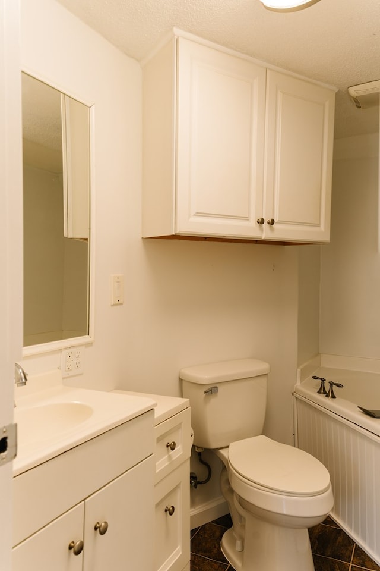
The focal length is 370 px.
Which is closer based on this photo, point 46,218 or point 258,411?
point 46,218

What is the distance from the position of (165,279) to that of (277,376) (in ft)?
3.24

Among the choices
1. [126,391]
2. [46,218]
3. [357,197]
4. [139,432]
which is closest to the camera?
[139,432]

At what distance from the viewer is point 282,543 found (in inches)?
57.7

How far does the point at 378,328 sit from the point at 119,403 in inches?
77.4

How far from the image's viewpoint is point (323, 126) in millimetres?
1823

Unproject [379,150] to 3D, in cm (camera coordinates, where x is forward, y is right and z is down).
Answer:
(217, 111, -80)

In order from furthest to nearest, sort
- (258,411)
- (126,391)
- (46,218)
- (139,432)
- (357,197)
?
(357,197)
(258,411)
(126,391)
(46,218)
(139,432)

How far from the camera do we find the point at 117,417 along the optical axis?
1.00m

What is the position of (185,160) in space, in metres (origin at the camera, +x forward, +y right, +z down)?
(1.46, -0.02, -0.49)

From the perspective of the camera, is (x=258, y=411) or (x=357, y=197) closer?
(x=258, y=411)

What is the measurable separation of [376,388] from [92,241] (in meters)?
1.98

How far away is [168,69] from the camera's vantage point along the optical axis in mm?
1460

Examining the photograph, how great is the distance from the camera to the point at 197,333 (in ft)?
6.24

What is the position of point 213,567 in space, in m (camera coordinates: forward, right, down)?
(1.62, 0.10, 1.23)

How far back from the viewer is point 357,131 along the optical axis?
2363mm

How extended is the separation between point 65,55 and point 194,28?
19.8 inches

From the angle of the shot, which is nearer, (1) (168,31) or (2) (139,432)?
(2) (139,432)

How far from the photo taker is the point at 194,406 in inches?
69.7

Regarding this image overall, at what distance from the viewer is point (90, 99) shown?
1.41 m

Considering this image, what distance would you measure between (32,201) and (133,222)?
0.48 meters

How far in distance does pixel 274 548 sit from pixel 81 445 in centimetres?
107

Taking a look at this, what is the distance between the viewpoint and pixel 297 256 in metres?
2.25
